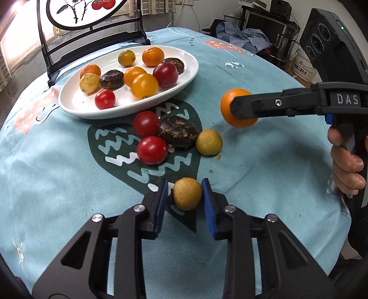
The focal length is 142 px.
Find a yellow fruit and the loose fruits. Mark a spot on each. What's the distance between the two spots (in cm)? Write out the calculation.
Yellow fruit: at (209, 142), depth ≈ 13.4 cm
Loose fruits: at (226, 109), depth ≈ 12.2 cm
Gap in the image plane ≈ 3.3 cm
Depth gap = 13.4 - 12.2 = 1.2 cm
Total distance = √(gap in the image plane² + depth gap²) = √(3.3² + 1.2²) = 3.5 cm
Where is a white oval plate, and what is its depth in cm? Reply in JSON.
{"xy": [69, 101], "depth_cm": 17.0}
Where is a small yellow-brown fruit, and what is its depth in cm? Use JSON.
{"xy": [187, 193], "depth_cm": 10.4}
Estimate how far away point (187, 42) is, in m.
0.367
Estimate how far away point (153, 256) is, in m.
0.088
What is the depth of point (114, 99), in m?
0.164
